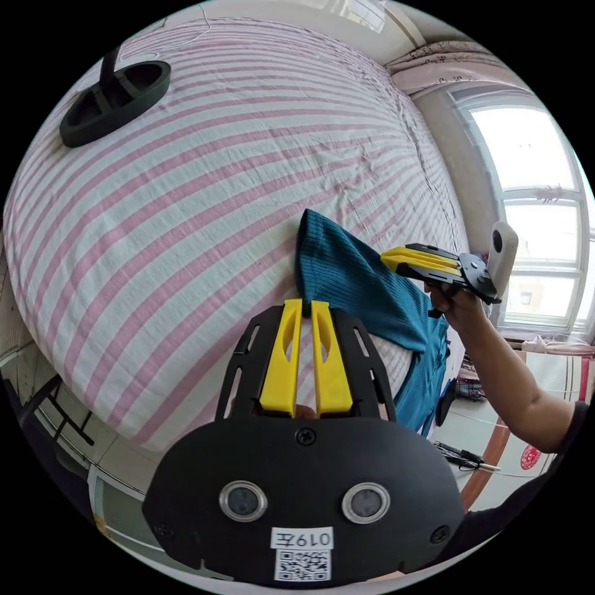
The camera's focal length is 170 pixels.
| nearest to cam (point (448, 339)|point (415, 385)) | Point (415, 385). |
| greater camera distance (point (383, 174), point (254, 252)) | Point (383, 174). |
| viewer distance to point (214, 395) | 0.142 m. |
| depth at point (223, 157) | 0.130 m. |
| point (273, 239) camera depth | 0.176 m. |
